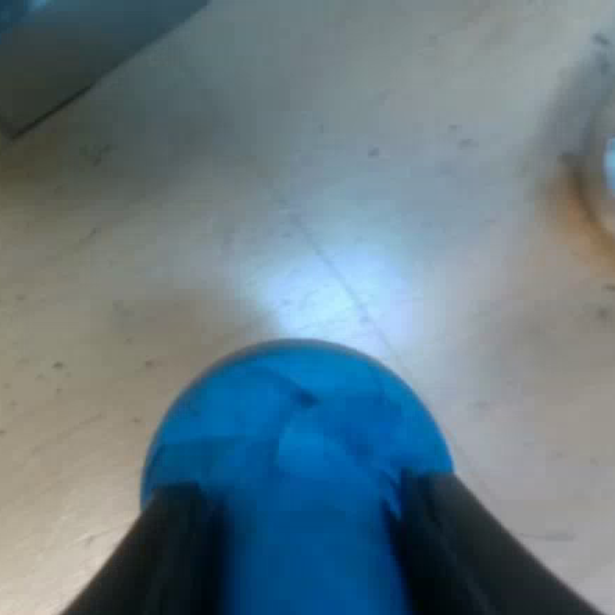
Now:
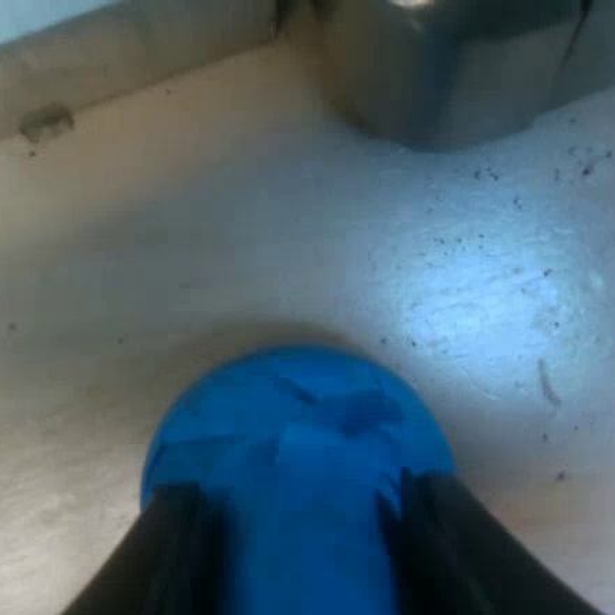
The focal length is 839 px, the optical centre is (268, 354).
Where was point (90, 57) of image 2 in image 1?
out of view
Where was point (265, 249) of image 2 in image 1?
out of view
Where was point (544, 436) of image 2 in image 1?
[128, 340]
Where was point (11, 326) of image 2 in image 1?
out of view
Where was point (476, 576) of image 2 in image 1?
on the gripper
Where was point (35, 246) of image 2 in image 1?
out of view
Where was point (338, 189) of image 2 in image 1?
out of view
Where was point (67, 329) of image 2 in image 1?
out of view
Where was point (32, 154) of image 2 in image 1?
out of view
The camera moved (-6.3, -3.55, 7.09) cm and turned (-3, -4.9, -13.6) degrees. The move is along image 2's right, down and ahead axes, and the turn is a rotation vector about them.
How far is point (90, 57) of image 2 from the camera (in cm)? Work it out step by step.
Same point in image 1: out of view, so can't triangulate
Estimated depth: about 10.9 cm
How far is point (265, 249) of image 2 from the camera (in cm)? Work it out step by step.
Same point in image 1: out of view, so can't triangulate
Estimated depth: about 14.3 cm
